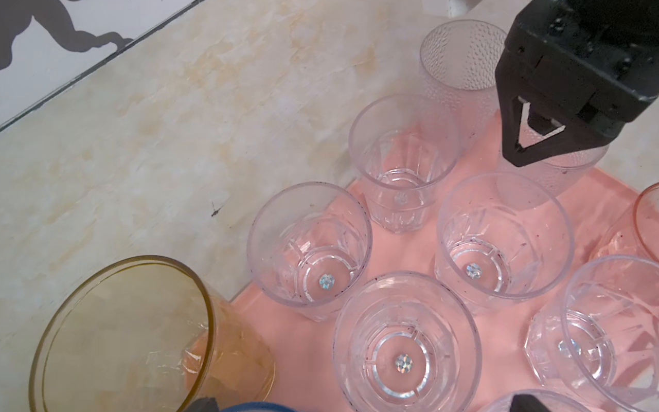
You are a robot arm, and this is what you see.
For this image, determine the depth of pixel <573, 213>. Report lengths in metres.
0.298
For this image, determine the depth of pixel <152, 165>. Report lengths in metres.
0.404
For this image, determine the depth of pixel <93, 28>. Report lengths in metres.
0.510
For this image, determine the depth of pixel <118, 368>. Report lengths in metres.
0.202
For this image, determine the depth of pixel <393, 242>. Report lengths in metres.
0.315
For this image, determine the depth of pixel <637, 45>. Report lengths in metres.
0.140
